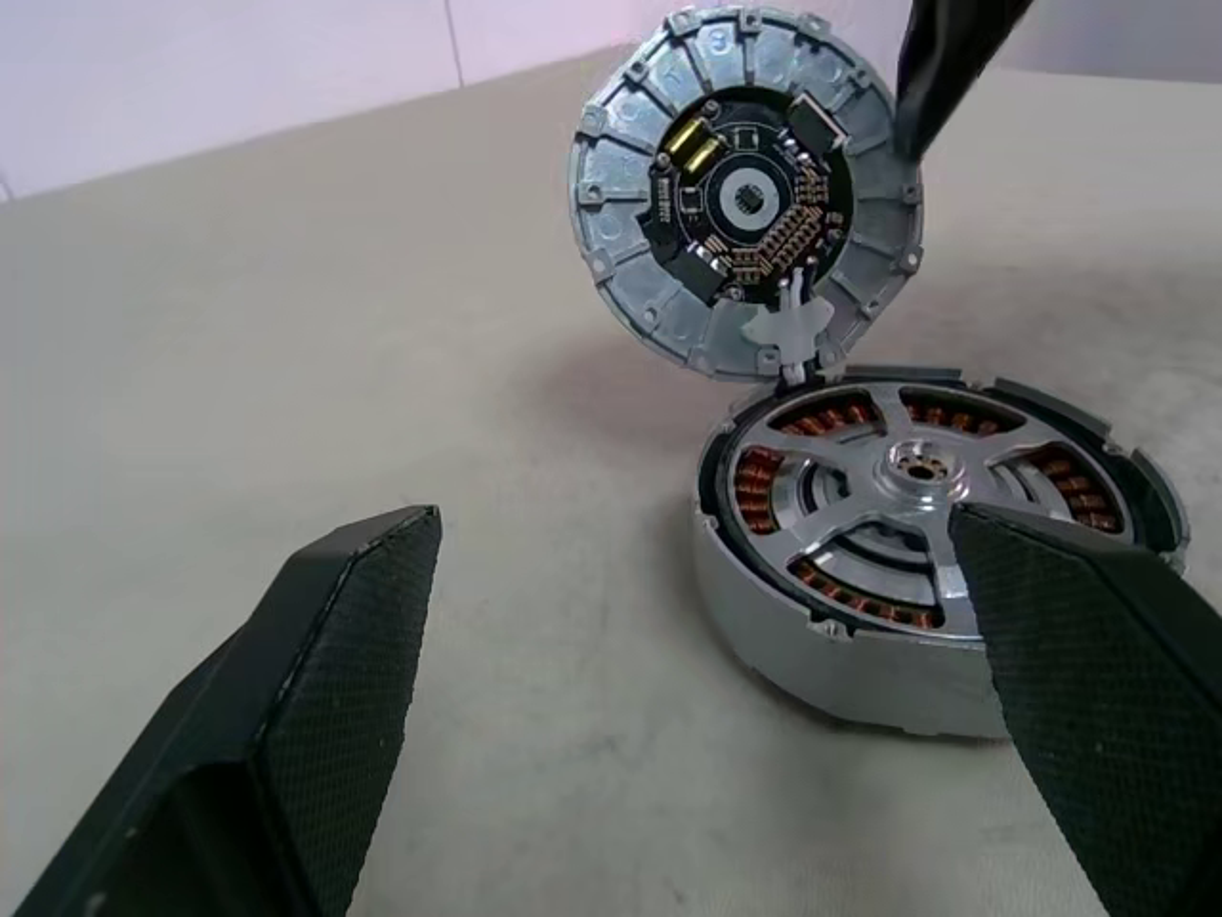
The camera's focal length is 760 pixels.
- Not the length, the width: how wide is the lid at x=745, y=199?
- 84 millimeters.
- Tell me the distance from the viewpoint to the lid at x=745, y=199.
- 180 millimeters.
